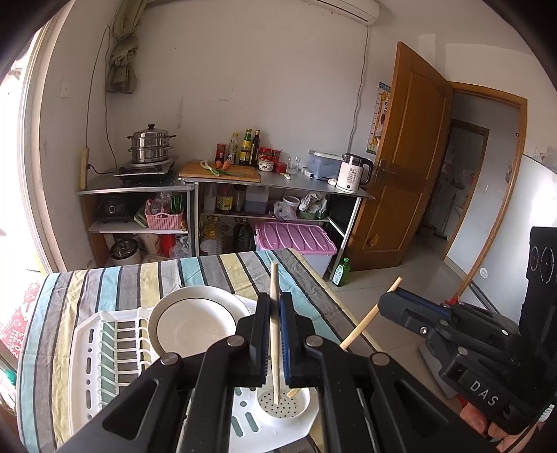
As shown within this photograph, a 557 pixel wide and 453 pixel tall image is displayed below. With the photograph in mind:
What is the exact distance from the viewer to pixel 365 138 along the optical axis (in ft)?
5.078

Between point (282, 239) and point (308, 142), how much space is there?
760 mm

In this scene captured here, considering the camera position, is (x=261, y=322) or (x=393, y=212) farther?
(x=393, y=212)

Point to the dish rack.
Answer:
(87, 352)

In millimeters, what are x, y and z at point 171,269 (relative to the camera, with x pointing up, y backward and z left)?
(-60, -454, 244)

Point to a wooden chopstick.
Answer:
(274, 335)

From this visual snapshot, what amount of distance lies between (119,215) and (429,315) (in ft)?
4.665

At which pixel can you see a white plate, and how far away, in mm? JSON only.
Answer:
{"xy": [195, 322], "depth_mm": 300}

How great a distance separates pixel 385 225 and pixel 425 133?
0.867 meters

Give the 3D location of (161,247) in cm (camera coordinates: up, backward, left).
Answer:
(-3.0, -137.3, 82.1)

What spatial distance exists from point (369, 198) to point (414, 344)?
3.548ft

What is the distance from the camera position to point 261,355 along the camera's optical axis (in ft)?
0.244

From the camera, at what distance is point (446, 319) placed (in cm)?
9.8

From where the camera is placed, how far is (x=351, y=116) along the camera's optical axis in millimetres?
1414

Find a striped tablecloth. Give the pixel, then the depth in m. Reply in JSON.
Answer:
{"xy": [216, 268], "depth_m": 0.495}

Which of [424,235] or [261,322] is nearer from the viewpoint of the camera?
[261,322]

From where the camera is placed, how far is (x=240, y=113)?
4.108 ft

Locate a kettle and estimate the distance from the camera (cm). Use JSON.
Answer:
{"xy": [355, 173], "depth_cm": 119.3}

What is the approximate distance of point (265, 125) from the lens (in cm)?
133.4

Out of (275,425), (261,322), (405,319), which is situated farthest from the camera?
(275,425)

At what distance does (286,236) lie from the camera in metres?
1.463

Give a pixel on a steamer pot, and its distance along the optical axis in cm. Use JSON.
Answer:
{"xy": [151, 145], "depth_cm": 94.9}

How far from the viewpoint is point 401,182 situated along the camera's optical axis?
1.418 meters
